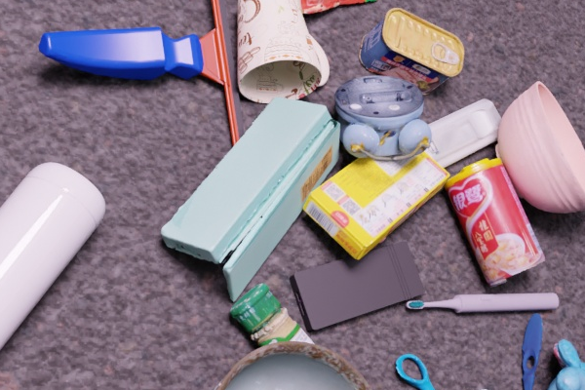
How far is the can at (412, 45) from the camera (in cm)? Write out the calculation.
Edges: (369, 32), (457, 75)
True size ~ 10.6 cm
Size in pixels = sqrt((457 - 369)**2 + (75 - 32)**2) = 98 px
Focal length ~ 890 px
Depth = focal length * true size / size in pixels = 890 * 10.6 / 98 = 96.3 cm
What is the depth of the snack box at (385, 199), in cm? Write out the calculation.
Edges: (328, 235), (427, 151)
True size ~ 12.8 cm
Size in pixels = sqrt((427 - 328)**2 + (235 - 151)**2) = 130 px
Depth = focal length * true size / size in pixels = 890 * 12.8 / 130 = 87.6 cm
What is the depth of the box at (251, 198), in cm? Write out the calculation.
Edges: (326, 107), (199, 259)
True size ~ 18.4 cm
Size in pixels = sqrt((326 - 199)**2 + (259 - 107)**2) = 198 px
Depth = focal length * true size / size in pixels = 890 * 18.4 / 198 = 82.7 cm
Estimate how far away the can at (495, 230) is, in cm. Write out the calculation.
Edges: (469, 164), (518, 274)
True size ~ 12.7 cm
Size in pixels = sqrt((518 - 469)**2 + (274 - 164)**2) = 120 px
Depth = focal length * true size / size in pixels = 890 * 12.7 / 120 = 94.2 cm
